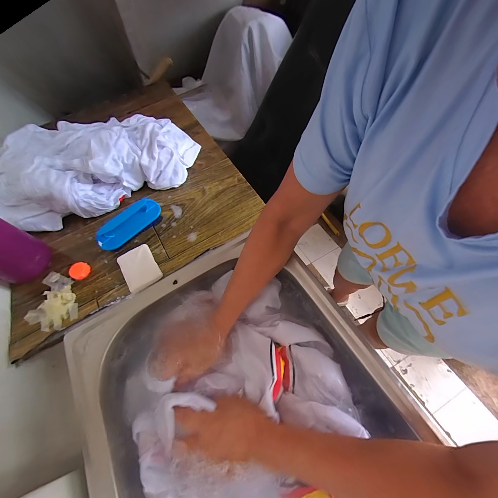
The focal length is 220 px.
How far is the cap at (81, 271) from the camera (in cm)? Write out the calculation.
Edge pixels: (68, 271), (91, 271)
Physical size ≈ 4.2 cm
Size in pixels = 91 − 68 = 23 px
Depth = focal length × physical size / size in pixels = 220 × 4.2 / 23 = 40.2 cm
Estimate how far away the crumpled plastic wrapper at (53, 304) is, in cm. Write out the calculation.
Edge pixels: (69, 278), (42, 331)
Physical size ≈ 10.5 cm
Size in pixels = √((69 − 42)² + (331 − 278)²) = 59 px
Depth = focal length × physical size / size in pixels = 220 × 10.5 / 59 = 39.2 cm
